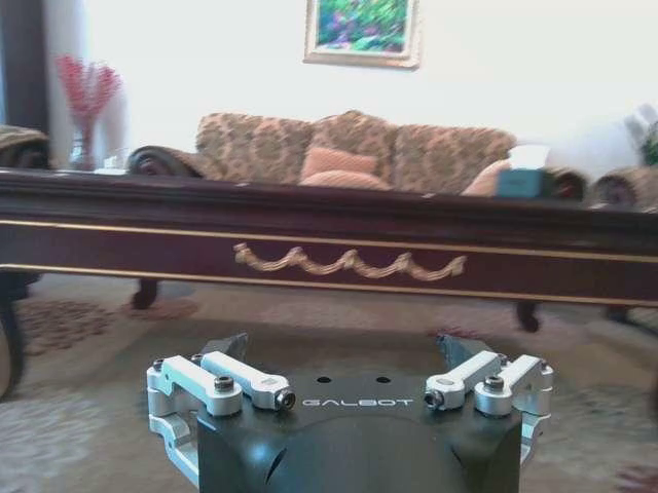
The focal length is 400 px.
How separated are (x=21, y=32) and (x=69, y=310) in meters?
2.221

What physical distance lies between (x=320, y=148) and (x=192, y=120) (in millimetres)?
1009

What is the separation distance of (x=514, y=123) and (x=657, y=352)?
1.897 m

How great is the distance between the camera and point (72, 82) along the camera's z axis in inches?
104.06

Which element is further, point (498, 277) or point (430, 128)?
point (430, 128)

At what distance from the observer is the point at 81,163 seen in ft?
8.953

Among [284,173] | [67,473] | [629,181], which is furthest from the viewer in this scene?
[284,173]

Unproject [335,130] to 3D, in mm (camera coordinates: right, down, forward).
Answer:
(77, -767, 2608)

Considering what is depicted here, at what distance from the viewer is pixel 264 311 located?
163.2 centimetres

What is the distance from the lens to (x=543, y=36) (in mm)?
2742

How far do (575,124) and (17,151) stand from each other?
3.242m

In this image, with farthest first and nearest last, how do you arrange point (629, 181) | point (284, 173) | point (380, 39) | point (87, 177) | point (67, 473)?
point (380, 39) > point (284, 173) > point (629, 181) > point (87, 177) > point (67, 473)

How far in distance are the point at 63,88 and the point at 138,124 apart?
59.4cm

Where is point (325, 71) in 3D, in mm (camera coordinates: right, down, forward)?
(11, -1248, 2813)

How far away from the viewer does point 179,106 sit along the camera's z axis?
2.870 metres

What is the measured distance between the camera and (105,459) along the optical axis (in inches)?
28.84

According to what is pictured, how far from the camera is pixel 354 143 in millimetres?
2592

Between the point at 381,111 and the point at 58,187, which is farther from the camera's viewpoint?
the point at 381,111

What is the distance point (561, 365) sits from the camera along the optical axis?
1.261m

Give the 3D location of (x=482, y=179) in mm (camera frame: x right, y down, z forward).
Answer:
(912, -402, 2306)

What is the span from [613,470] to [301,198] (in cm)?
80.4

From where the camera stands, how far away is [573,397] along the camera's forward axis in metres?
1.054
